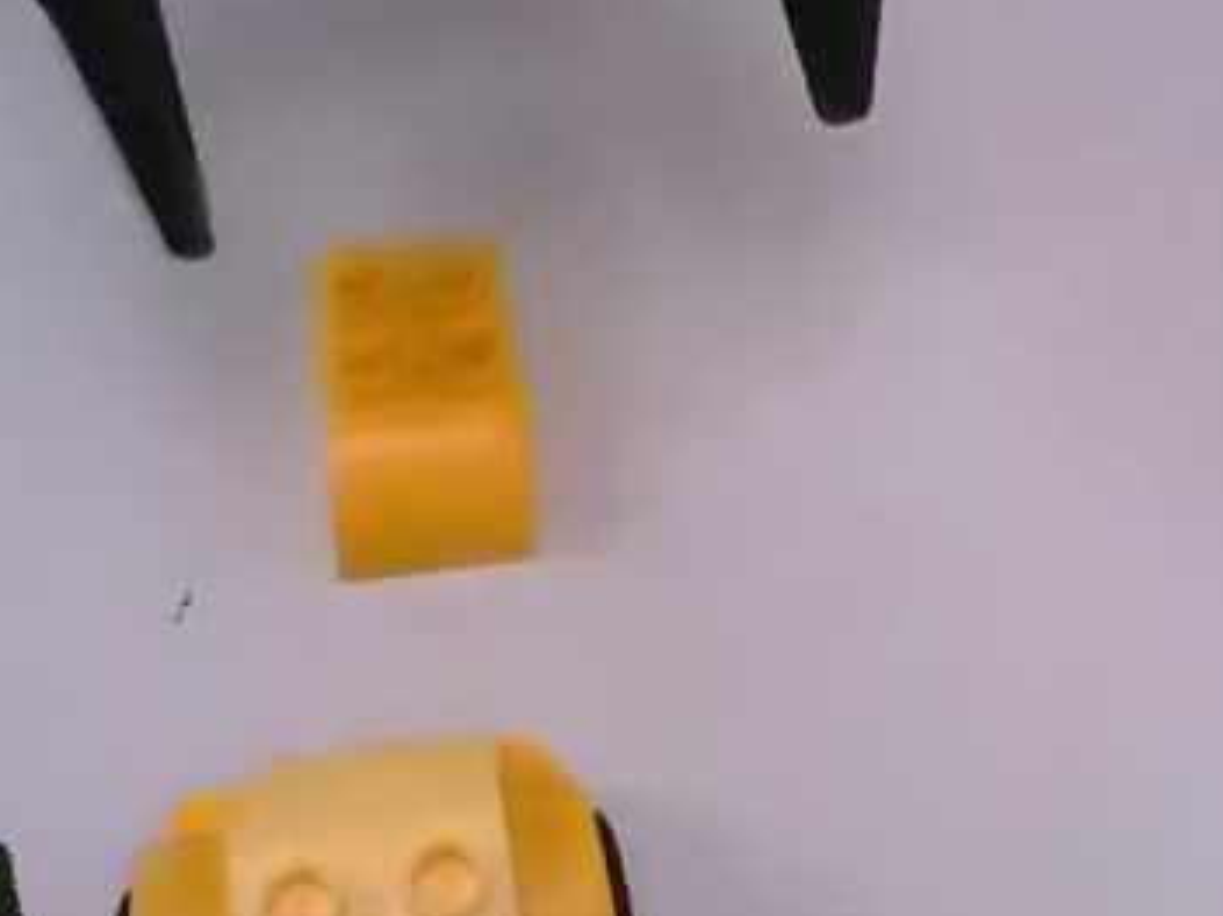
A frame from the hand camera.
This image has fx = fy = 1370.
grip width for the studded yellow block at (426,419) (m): 0.031
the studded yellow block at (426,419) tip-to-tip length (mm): 54
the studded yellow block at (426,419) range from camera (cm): 21.1
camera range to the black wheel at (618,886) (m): 0.174
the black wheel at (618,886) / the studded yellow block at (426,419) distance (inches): 3.0
